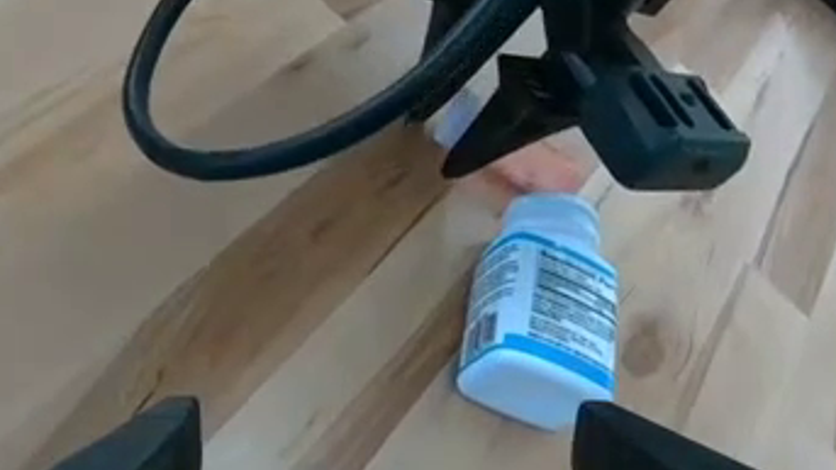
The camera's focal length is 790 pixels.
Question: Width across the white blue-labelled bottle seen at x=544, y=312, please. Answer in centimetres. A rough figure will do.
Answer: Probably around 5 centimetres.

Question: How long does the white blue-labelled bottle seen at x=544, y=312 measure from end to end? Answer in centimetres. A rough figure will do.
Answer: Estimated 9 centimetres.

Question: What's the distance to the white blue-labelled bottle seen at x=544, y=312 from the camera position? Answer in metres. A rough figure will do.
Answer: 0.28 metres from the camera.

